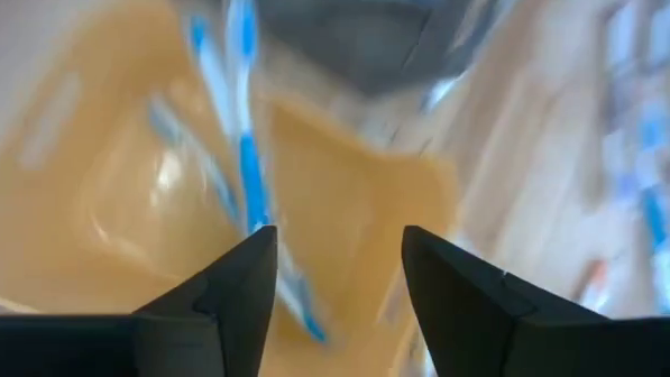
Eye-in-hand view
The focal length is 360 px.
If a conveyor moved the blue toothbrush located at [246, 152] sideways until it reached the gripper, would it carry the blue toothbrush located at [246, 152] left or right in the camera image?
[A] right [B] left
[A]
Would the centre of the photo get closer to the orange bin located at [120, 198] if the orange bin located at [120, 198] were nudged slightly leftward?
[A] no [B] yes
[A]
